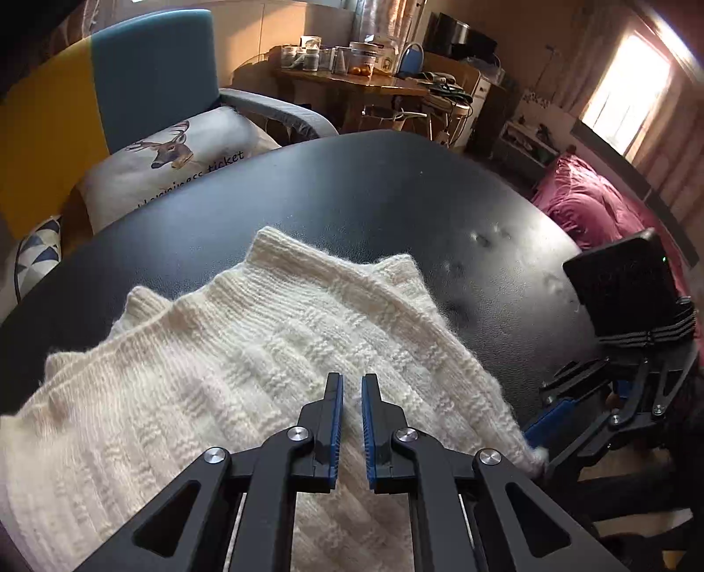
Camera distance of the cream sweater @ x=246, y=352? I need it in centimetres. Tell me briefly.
From the viewpoint of this photo, the cream sweater @ x=246, y=352 is 14.8 centimetres away.
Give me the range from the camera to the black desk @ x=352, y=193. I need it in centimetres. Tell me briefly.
The estimated depth of the black desk @ x=352, y=193 from the camera is 31.0 centimetres.
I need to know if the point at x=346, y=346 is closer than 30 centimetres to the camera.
yes
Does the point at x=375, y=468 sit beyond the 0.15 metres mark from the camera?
no
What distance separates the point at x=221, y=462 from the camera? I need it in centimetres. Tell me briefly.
The point at x=221, y=462 has a depth from the camera of 6.1 centimetres.
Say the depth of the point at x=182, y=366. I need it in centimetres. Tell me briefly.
The distance between the lens and the point at x=182, y=366 is 13.9 centimetres.
